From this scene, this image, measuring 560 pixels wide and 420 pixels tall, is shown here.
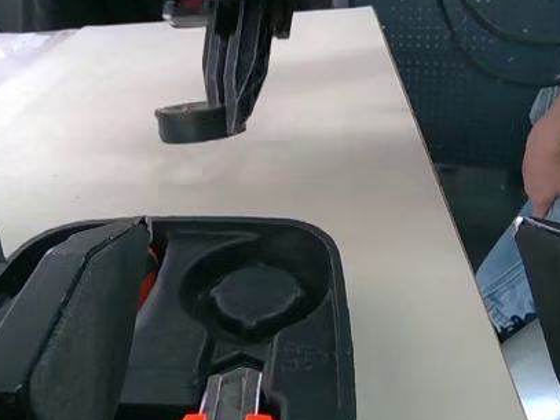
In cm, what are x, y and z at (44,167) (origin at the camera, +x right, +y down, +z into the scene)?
(-16.7, -3.0, 38.7)

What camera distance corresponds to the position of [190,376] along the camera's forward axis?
0.177 meters

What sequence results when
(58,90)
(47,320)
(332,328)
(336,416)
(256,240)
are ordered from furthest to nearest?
(58,90)
(256,240)
(332,328)
(336,416)
(47,320)

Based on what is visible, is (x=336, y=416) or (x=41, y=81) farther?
(x=41, y=81)

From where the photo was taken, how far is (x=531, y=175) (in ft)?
2.392

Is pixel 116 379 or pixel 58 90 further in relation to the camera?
pixel 58 90

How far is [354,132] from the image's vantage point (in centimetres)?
37.9

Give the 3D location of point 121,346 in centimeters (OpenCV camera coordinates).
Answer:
(-2.6, 2.2, 8.8)

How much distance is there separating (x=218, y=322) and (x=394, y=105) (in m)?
0.275

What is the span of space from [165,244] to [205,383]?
0.084 m

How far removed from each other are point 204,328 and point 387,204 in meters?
0.144

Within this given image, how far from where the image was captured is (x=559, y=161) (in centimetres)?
70.8

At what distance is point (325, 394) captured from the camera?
0.161m

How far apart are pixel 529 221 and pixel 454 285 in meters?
0.141

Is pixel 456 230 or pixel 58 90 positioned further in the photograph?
pixel 58 90

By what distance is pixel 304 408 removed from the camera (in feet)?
0.518

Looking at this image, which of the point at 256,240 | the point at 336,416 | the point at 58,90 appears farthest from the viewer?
the point at 58,90

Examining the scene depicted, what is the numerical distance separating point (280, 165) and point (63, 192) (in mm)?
140

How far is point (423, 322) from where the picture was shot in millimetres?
221

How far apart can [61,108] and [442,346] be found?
0.407 m

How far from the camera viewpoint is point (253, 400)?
0.171 metres

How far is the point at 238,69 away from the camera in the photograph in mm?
314

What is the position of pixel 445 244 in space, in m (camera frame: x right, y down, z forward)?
(0.080, 0.017, 0.264)
